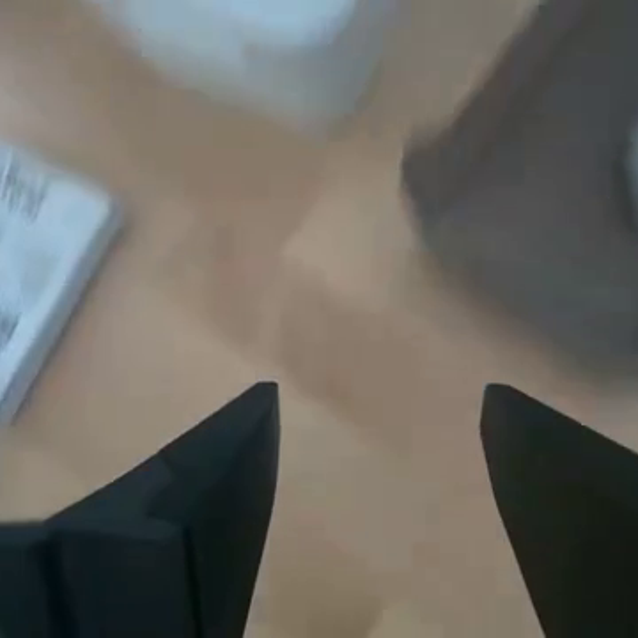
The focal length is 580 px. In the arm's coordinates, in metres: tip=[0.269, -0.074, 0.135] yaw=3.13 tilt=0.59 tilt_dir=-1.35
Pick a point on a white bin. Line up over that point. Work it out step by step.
White bin: at (280, 55)
Where the gripper would land: (400, 430)
Error right in the image ≈ -0.040 m
Error up in the image ≈ 0.136 m
Image right, in the arm's axes = (cos(yaw), sin(yaw)) = (cos(3.13), sin(3.13)) = (-1.000, 0.012)
Image up, in the arm's axes = (-sin(yaw), cos(yaw)) = (-0.012, -1.000)
Move = error right × image right + error up × image up = -0.040 × (-1.000, 0.012) + 0.136 × (-0.012, -1.000) = (0.038, -0.136) m
Target = tip + move = (0.269, -0.074) + (0.038, -0.136) = (0.307, -0.210) m
Length of the move = √(0.038² + (-0.136)²) = 0.141 m
Lined up before moving (within 0.02 m)? 0.141 ≥ 0.02, so no
